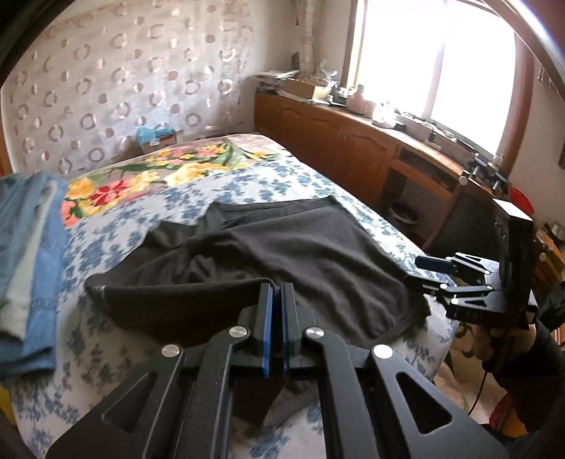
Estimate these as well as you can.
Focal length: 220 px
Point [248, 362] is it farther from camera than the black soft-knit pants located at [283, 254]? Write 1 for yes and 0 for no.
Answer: 0
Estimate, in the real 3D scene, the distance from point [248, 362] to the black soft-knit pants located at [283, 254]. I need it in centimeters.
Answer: About 20.4 centimeters.
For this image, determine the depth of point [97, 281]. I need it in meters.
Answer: It's 0.197 meters away.
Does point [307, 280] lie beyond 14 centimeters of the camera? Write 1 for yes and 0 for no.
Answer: 1
